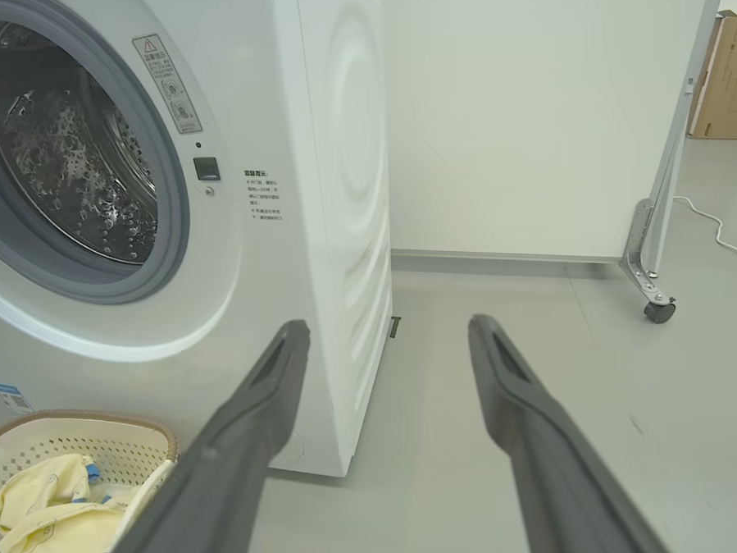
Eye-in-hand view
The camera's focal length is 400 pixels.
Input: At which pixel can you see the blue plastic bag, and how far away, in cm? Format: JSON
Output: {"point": null, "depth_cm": null}
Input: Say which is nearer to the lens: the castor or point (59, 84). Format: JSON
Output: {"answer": "point (59, 84)"}
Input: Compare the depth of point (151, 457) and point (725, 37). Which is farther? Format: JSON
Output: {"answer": "point (725, 37)"}
